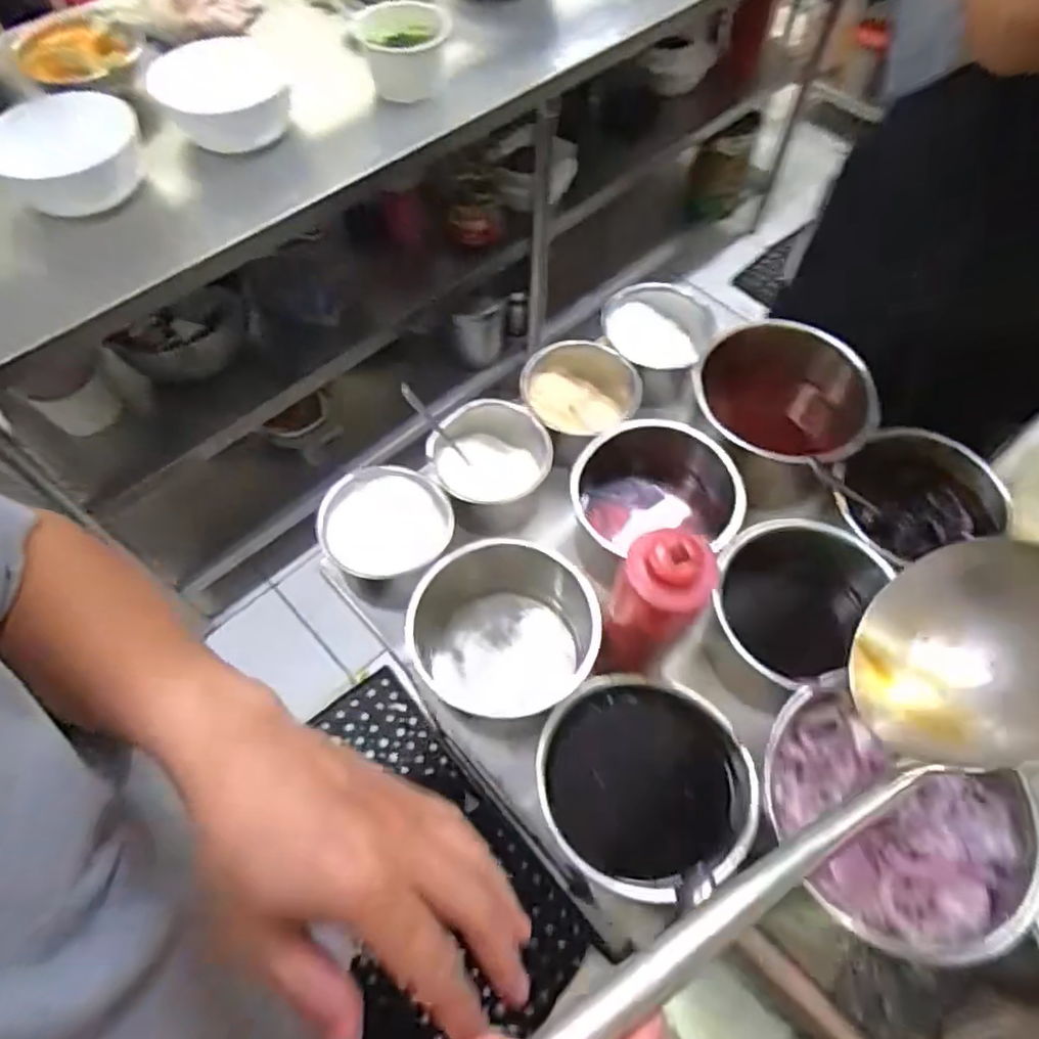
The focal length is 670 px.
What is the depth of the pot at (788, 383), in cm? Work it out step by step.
Edge pixels: (695, 389), (875, 389)
Physical size ≈ 18.3 cm
Apparent size = 875 - 695 = 180 px
Depth = focal length * physical size / apparent size = 670 * 18.3 / 180 = 68.1 cm
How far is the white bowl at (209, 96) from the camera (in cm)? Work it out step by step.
Edge pixels: (145, 91), (290, 91)
Physical size ≈ 19.3 cm
Apparent size = 290 - 145 = 145 px
Depth = focal length * physical size / apparent size = 670 * 19.3 / 145 = 89.2 cm
